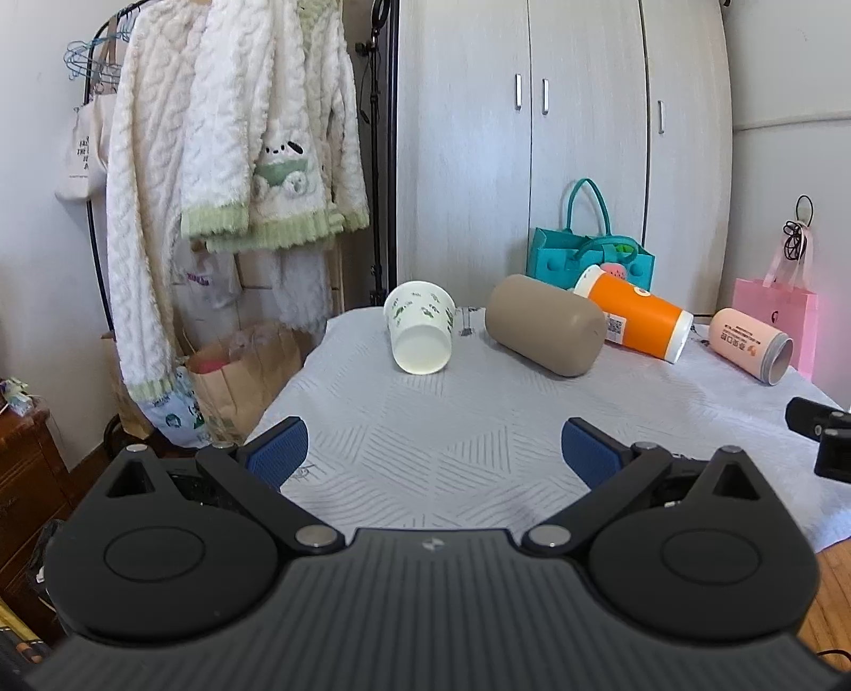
> If I put my fingers on the left side of the white cup @ (419, 331), from the camera's view, are they between the white cup @ (419, 331) and the orange cup @ (632, 318)?
no
> If the image centre were the origin and the x-axis pointed right, would the orange cup @ (632, 318)'s x value be positive or negative?
positive
